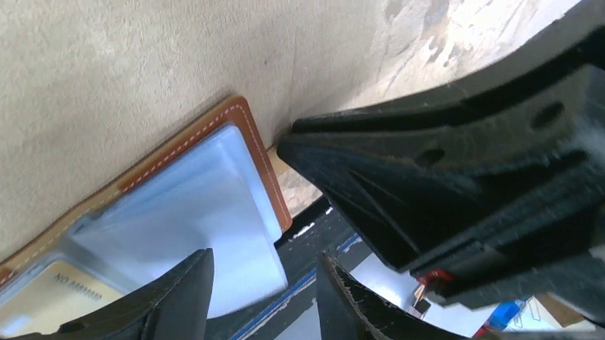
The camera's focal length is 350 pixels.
If the wrist rolled 180 degrees so the camera is upside down, would the tan insert at x=53, y=291 show up to the left or right of the pale grey-blue credit card at x=192, y=198?
(a) left (b) right
Answer: (b)
Exchanging the pale grey-blue credit card at x=192, y=198 with the tan insert at x=53, y=291, does the tan insert at x=53, y=291 travel toward the image's left or right side?
(a) left (b) right
Answer: (b)
